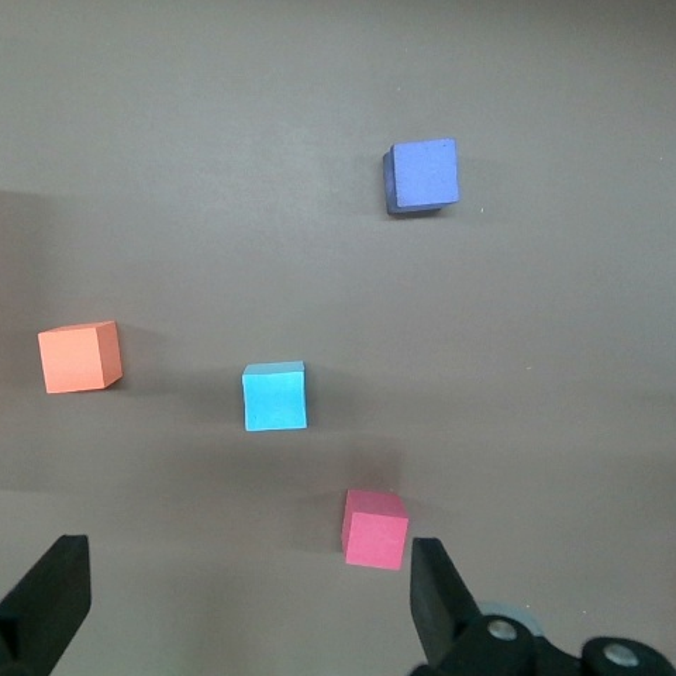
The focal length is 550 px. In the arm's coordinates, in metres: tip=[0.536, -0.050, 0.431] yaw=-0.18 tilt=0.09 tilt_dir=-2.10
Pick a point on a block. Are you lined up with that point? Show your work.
Block: pixel (80, 352)
Where the gripper would land: (289, 333)
Offset right in the picture ≈ -0.207 m
Offset up in the picture ≈ -0.007 m
Picture right, in the arm's axes = (cos(yaw), sin(yaw)) = (cos(-0.18), sin(-0.18)) = (0.984, -0.179)
Picture up, in the arm's axes = (-sin(yaw), cos(yaw)) = (0.179, 0.984)
Move = offset right · picture right + offset up · picture up = -0.207 · (0.984, -0.179) + (-0.007) · (0.179, 0.984) = (-0.205, 0.030) m
Target = tip + move = (0.536, -0.050) + (-0.205, 0.030) = (0.331, -0.020) m
Distance to move = √((-0.205)² + 0.030²) = 0.207 m
Lined up (within 0.02 m)? 0.207 ≥ 0.02, so no
